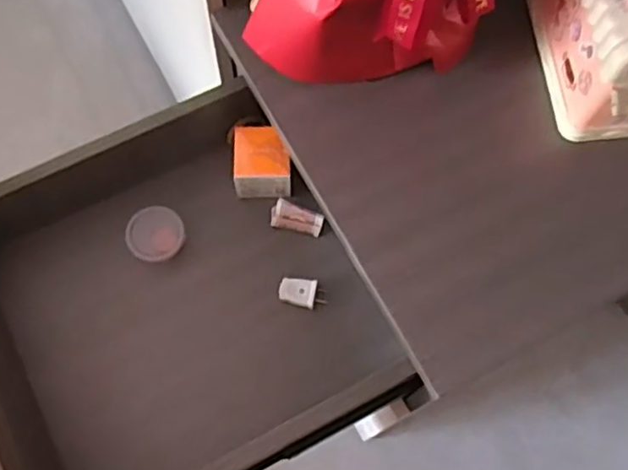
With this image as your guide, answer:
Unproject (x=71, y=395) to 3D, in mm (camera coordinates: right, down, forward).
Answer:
(-265, 176, 685)

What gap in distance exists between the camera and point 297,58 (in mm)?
584

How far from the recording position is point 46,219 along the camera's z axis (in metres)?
0.729

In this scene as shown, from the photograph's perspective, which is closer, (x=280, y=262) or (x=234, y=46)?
(x=234, y=46)

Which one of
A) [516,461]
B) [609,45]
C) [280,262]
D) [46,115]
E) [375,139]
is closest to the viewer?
[609,45]

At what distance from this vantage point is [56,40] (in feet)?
4.853

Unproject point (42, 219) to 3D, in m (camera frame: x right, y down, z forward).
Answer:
(-0.313, -0.017, 0.727)

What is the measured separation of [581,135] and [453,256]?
17.4 cm

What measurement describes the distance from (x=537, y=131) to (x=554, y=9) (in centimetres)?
11.6

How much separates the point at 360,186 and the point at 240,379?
0.883ft

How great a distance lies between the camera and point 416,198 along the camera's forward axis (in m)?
0.582

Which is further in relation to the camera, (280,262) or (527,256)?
(280,262)

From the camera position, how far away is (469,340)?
1.743 feet

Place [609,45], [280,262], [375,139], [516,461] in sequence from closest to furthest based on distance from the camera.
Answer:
[609,45] → [375,139] → [280,262] → [516,461]

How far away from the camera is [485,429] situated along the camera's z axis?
45.33 inches

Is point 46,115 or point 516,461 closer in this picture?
point 516,461

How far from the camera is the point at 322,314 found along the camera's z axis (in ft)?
2.361

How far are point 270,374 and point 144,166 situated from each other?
28.1cm

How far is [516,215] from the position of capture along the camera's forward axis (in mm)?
575

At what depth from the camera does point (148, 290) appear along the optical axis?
0.734m

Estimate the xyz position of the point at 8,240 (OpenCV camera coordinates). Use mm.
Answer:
(-348, 6, 717)

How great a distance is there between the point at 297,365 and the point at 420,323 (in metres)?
0.212

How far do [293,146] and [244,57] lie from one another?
0.107m
